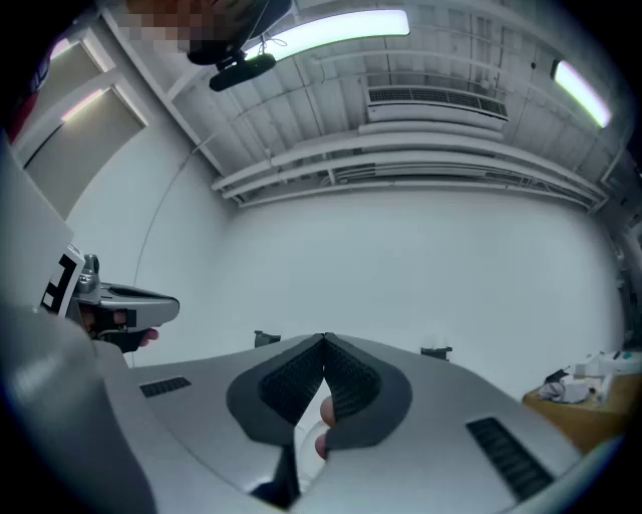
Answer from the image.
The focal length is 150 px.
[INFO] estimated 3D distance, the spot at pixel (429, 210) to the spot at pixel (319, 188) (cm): 102
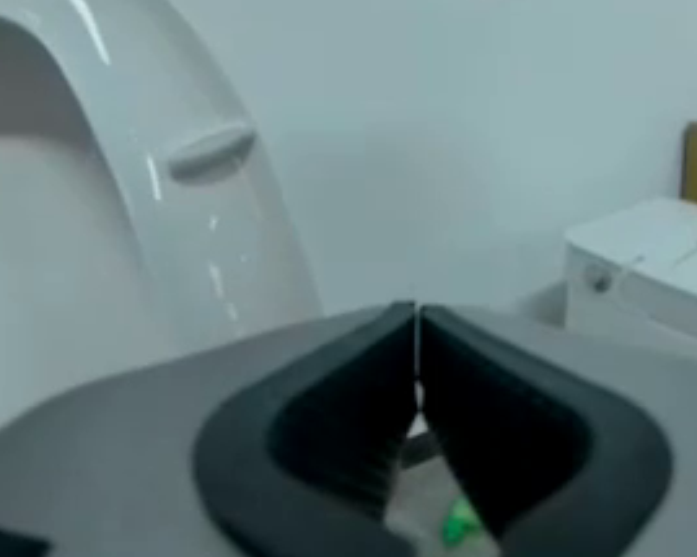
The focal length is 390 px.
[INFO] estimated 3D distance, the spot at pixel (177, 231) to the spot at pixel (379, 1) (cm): 47
